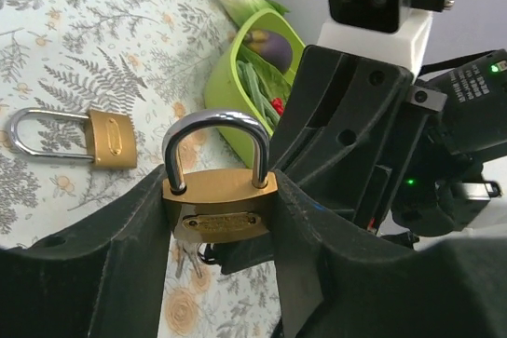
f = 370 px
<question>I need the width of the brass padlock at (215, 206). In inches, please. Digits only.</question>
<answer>1.4</answer>
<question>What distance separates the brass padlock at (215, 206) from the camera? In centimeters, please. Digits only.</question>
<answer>11.4</answer>
